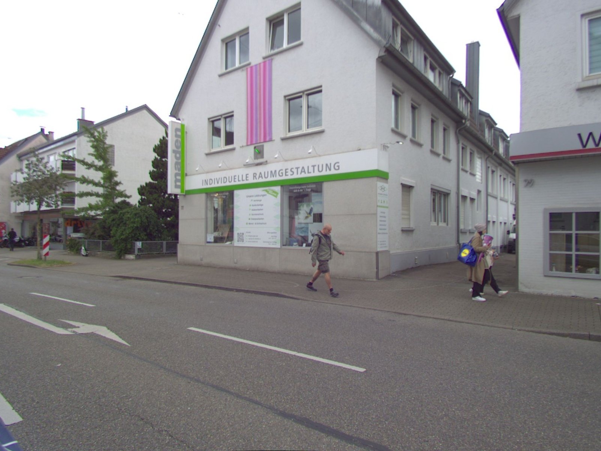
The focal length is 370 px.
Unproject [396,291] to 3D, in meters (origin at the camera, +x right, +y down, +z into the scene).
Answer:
(2.38, 1.59, 9.55)

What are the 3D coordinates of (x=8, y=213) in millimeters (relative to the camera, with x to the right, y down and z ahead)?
(-30192, -1220, 36964)

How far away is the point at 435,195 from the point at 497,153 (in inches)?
424

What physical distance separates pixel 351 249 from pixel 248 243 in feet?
14.3

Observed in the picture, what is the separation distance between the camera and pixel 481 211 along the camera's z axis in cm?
2285

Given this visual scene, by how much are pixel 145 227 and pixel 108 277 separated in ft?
23.3

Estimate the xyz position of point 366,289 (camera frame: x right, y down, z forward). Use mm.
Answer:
(1703, 1607, 9822)

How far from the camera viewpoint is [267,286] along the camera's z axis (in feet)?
34.2

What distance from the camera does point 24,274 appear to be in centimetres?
1413

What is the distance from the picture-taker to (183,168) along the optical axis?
16.4 meters

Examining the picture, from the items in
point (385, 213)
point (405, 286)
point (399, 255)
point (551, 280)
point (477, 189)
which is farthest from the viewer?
point (477, 189)

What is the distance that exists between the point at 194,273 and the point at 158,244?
26.0ft

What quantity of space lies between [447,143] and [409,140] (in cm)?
518

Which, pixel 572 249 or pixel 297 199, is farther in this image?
pixel 297 199

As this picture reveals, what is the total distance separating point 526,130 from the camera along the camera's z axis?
29.8ft

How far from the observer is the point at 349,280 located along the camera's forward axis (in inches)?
445

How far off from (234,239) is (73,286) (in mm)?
6528

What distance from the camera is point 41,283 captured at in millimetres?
11494

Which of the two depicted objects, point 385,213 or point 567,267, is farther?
point 385,213

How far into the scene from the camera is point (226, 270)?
1421cm

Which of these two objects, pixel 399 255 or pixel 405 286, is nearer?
pixel 405 286

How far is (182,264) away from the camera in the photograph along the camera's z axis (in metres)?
16.5

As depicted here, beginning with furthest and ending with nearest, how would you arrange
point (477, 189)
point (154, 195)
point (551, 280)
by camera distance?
point (154, 195), point (477, 189), point (551, 280)
